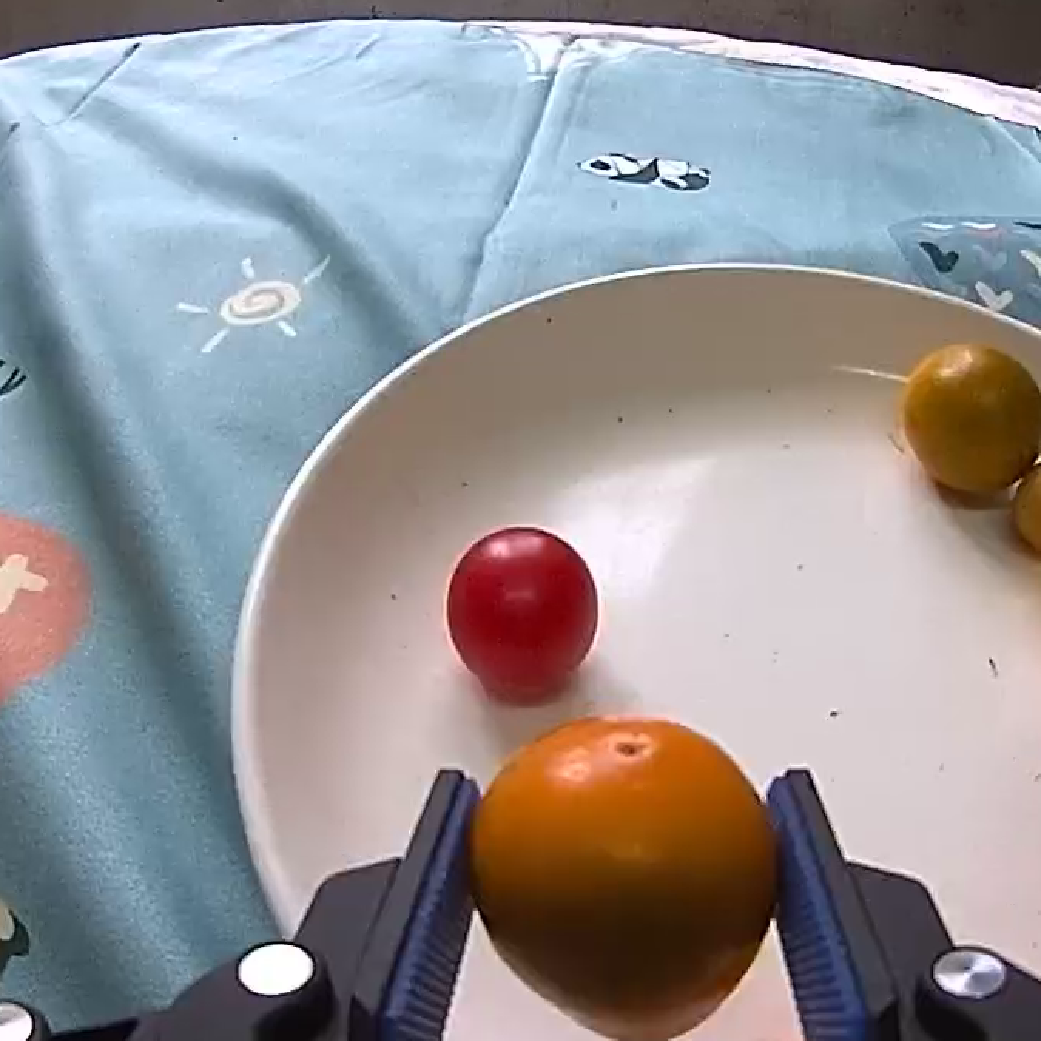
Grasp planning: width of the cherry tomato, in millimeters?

28mm.

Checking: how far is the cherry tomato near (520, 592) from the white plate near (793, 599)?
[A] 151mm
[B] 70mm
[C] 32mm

B

